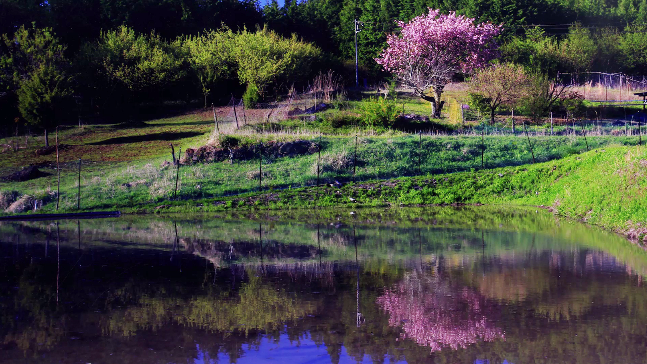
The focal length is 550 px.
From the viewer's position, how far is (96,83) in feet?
152

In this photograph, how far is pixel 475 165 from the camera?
27703 millimetres

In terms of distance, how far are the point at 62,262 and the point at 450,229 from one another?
11.3 metres

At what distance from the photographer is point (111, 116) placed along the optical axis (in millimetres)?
45812

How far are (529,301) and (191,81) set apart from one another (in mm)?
45209

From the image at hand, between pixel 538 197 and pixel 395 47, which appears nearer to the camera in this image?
pixel 538 197

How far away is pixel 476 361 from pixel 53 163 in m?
29.9

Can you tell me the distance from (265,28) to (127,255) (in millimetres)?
43170

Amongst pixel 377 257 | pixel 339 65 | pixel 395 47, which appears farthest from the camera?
pixel 339 65

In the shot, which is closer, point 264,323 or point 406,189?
point 264,323

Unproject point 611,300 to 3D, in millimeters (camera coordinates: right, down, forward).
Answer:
(5216, 2142, 9906)

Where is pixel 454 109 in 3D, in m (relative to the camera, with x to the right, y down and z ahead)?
(10.25, -5.69, 42.59)

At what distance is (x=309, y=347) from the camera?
8.23 m

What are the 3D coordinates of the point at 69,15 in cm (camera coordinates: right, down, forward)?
(-2476, -1621, 5319)

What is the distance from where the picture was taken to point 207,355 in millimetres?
8008

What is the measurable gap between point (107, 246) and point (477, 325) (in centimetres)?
1145

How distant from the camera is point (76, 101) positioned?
4188 cm

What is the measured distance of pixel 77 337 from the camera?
871cm

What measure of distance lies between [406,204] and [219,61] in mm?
31465

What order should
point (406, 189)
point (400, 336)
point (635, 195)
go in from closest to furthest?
point (400, 336), point (635, 195), point (406, 189)

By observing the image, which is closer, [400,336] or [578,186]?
[400,336]

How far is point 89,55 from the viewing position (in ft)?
151

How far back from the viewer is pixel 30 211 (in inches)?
920
